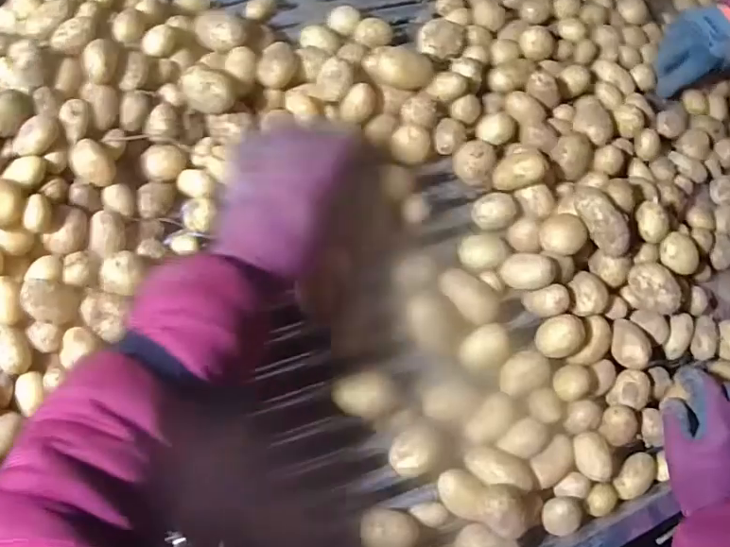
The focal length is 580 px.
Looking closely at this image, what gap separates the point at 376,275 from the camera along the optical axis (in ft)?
1.752

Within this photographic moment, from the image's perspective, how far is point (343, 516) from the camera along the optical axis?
1.575 ft

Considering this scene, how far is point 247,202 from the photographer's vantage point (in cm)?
46.4

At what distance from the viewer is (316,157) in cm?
46.6

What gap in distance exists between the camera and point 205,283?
1.227 feet

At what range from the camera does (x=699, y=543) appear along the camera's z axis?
0.384m

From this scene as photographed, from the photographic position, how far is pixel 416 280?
53.5cm

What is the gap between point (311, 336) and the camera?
0.532 m
